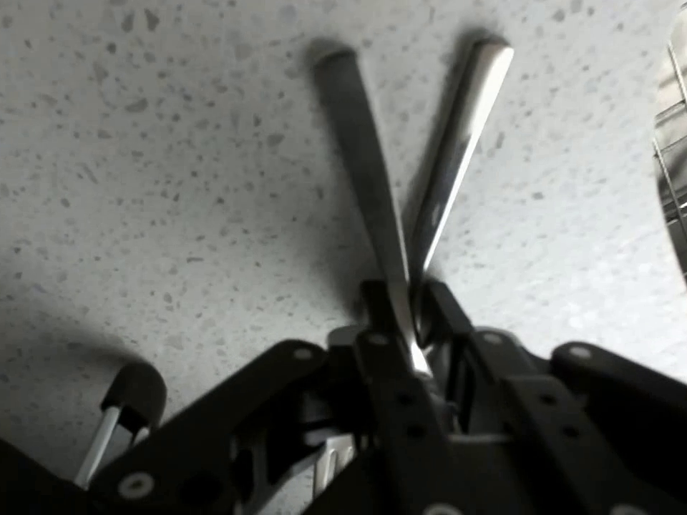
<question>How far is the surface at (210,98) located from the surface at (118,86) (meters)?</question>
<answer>about 0.024 m</answer>
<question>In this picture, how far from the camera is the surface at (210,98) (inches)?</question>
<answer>about 5.4 in</answer>
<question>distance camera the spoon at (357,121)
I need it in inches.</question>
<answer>about 5.6 in</answer>
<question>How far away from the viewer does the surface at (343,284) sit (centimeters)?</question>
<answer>about 16.7 cm</answer>
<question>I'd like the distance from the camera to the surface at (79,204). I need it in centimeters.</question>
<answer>about 14.7 cm</answer>
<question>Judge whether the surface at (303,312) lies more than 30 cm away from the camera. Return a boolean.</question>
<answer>false</answer>
